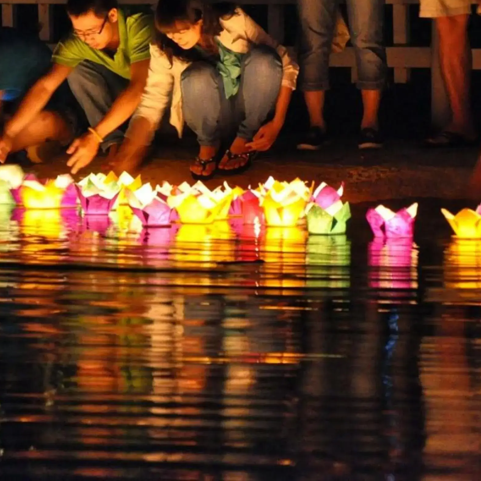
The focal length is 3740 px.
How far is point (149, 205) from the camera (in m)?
17.937
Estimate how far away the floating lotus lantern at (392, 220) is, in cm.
1706.2
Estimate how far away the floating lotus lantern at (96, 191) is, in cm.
1870.3
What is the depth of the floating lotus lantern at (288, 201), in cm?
1773.4
